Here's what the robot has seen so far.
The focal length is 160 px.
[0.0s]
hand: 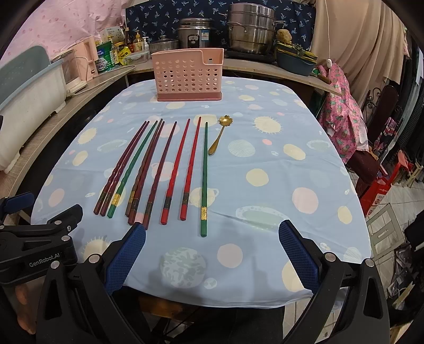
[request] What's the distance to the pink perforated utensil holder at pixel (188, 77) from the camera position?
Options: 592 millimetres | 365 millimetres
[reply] 365 millimetres
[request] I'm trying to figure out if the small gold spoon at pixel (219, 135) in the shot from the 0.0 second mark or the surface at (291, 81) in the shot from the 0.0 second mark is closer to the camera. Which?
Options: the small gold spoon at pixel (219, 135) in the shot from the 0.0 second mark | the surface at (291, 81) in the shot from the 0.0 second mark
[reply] the small gold spoon at pixel (219, 135) in the shot from the 0.0 second mark
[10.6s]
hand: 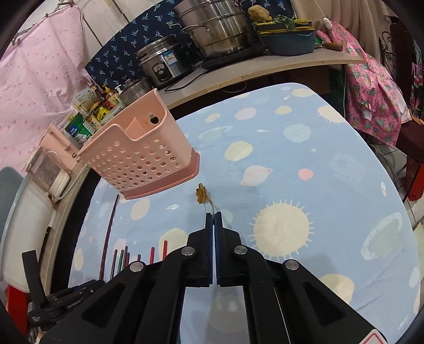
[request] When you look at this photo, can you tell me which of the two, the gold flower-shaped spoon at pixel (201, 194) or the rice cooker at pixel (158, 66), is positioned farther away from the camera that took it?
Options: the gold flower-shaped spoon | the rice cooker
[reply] the rice cooker
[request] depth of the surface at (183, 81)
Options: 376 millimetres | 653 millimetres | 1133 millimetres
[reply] 653 millimetres
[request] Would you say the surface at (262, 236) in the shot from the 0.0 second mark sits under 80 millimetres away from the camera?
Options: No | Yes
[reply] No
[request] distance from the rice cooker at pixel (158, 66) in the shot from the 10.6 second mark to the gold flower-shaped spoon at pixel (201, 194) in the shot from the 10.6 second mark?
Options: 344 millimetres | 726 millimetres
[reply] 726 millimetres
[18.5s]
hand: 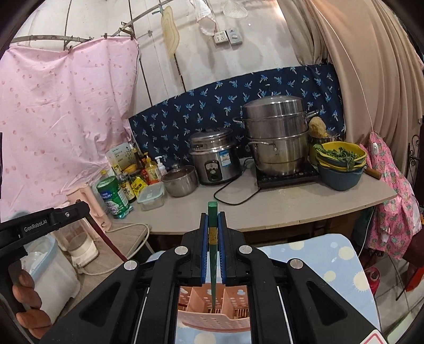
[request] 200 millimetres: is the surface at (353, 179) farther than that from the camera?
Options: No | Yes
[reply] Yes
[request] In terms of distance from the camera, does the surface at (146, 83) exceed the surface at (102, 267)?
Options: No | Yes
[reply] Yes
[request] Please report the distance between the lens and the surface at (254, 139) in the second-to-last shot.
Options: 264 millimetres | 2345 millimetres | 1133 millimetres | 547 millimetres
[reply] 264 millimetres
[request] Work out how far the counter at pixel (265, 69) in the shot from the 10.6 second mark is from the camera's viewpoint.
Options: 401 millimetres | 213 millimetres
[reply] 401 millimetres
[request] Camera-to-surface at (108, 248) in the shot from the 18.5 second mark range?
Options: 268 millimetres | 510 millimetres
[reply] 510 millimetres
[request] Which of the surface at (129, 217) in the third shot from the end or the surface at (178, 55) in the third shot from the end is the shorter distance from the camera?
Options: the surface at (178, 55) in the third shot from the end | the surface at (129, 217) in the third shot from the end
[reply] the surface at (129, 217) in the third shot from the end
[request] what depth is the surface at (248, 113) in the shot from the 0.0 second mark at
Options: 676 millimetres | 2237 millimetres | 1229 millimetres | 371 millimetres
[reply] 371 millimetres
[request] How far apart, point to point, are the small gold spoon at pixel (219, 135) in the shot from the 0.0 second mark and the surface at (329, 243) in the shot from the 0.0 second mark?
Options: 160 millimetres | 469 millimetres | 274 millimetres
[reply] 274 millimetres
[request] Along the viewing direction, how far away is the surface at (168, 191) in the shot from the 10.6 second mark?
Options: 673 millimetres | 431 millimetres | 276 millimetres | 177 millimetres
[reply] 276 millimetres
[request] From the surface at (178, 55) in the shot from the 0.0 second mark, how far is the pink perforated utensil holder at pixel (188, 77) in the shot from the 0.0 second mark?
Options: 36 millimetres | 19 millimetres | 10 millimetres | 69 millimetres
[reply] 69 millimetres
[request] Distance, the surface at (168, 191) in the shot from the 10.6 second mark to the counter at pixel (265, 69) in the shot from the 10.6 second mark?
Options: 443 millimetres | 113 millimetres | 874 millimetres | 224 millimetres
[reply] 443 millimetres
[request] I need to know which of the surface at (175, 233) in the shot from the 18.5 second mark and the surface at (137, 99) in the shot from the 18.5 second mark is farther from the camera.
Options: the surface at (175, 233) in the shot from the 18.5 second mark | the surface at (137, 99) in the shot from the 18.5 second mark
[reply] the surface at (137, 99) in the shot from the 18.5 second mark
